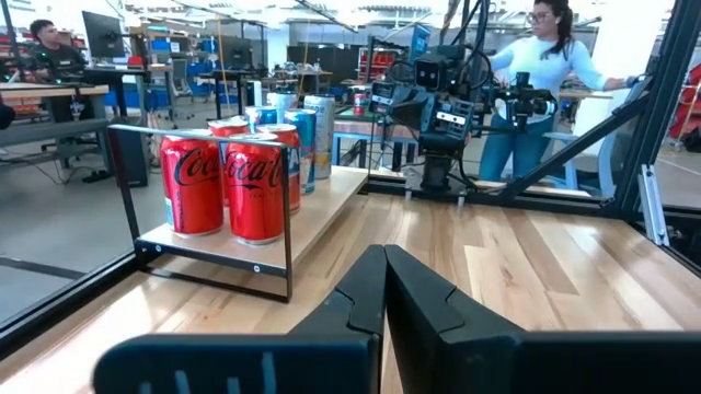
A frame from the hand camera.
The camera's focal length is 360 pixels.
Estimate, in the real 3D scene, the distance from the blue can at (300,118) to the red can at (191,160).
21.0 cm
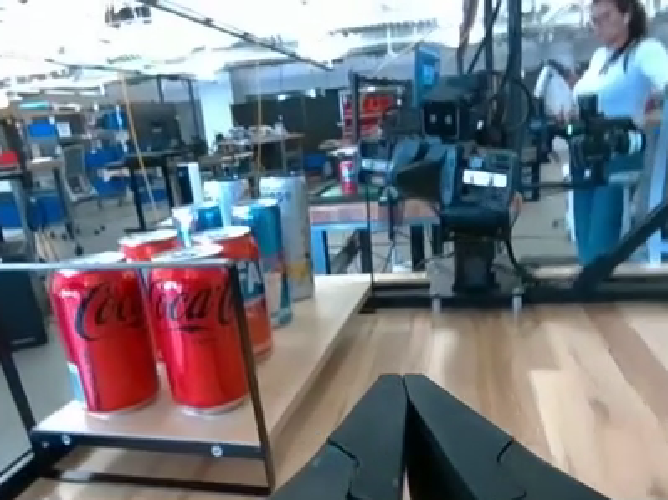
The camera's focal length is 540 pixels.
Estimate, in the real 3D scene, the distance from the red can at (96,295) to the blue can at (256,214).
20.6 cm
